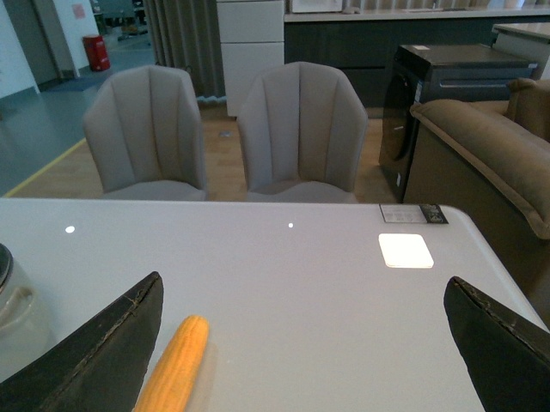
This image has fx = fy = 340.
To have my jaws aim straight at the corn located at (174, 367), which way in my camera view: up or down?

down

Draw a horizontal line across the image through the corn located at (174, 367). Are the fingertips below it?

no

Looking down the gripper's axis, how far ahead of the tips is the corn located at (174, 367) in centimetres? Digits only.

17.0

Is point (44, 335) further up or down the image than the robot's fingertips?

down

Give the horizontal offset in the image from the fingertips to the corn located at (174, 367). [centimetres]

left: 12.4

